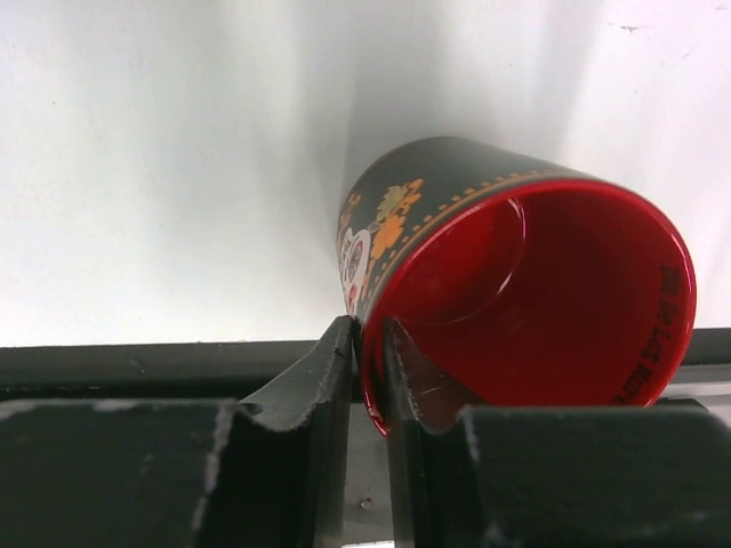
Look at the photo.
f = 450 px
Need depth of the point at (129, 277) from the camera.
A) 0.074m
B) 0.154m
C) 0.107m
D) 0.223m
D)
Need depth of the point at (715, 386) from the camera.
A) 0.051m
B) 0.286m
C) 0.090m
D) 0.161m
B)
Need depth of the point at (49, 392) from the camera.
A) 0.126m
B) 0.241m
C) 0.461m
B)
